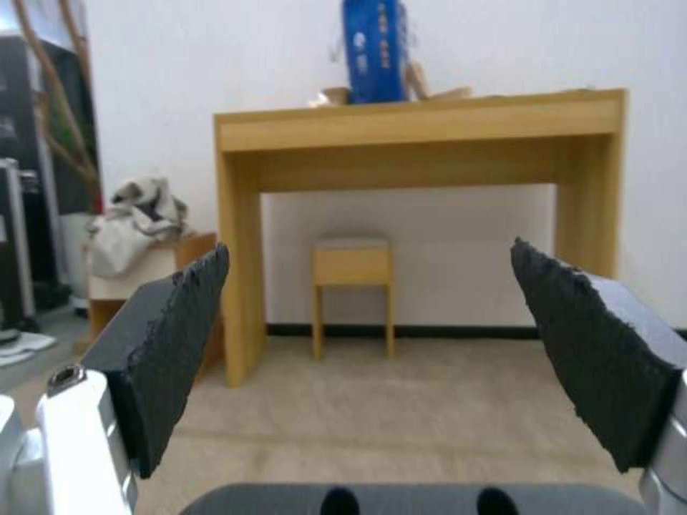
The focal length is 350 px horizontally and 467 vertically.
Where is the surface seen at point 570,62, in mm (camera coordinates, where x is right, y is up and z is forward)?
(983, 635, 1509)

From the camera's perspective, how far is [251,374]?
4.726 feet

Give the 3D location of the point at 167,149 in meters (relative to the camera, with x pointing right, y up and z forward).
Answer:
(-0.920, 0.420, 1.803)

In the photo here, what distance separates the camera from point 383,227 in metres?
1.70

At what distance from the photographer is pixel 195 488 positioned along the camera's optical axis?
899 millimetres

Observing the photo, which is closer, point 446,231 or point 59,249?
point 446,231

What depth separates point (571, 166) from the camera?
134.4 centimetres

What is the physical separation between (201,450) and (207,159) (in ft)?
3.74

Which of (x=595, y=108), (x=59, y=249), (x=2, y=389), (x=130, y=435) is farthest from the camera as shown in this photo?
(x=59, y=249)

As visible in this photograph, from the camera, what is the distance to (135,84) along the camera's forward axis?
178.5 centimetres

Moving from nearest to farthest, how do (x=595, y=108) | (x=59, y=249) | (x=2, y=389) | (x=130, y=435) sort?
(x=130, y=435) → (x=595, y=108) → (x=2, y=389) → (x=59, y=249)

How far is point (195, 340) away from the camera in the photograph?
0.333ft

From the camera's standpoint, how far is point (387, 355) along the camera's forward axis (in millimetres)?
1556

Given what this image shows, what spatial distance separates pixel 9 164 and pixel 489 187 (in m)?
2.46

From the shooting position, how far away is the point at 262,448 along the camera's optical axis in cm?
103.4

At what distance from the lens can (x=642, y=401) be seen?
0.245 ft

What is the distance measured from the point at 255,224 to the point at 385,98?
2.344 feet

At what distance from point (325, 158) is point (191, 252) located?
0.65 m

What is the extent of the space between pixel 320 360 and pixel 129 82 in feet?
4.76

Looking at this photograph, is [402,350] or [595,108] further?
[402,350]

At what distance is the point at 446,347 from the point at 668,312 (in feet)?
3.26

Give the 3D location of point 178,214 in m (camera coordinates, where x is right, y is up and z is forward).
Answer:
(-0.658, 0.127, 1.375)

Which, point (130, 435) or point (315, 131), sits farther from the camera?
point (315, 131)
